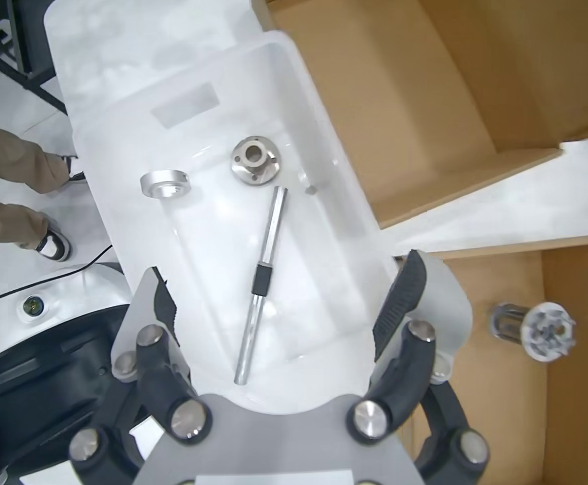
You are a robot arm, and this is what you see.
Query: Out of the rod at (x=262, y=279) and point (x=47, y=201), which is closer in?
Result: The rod at (x=262, y=279)
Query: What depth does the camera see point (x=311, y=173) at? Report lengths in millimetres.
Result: Roughly 278 mm
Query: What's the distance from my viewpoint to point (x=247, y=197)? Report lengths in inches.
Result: Roughly 11.0 in
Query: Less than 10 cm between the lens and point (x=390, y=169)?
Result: Nope
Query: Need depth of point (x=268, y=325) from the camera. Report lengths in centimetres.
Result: Roughly 27.2 cm
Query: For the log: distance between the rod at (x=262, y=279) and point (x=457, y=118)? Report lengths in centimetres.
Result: Roughly 29.3 cm
